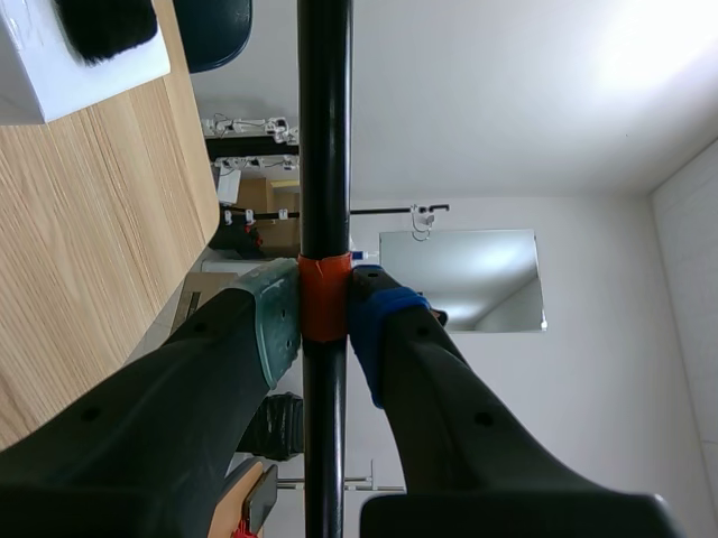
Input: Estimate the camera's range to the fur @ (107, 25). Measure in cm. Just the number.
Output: 24.8
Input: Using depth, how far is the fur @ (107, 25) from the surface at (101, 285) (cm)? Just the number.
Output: 21.9
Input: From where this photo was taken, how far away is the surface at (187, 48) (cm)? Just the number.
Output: 54.9
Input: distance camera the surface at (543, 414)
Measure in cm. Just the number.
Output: 226.6
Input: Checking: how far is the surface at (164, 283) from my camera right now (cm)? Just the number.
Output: 49.1
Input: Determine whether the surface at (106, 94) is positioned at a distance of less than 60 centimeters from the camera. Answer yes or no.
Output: yes
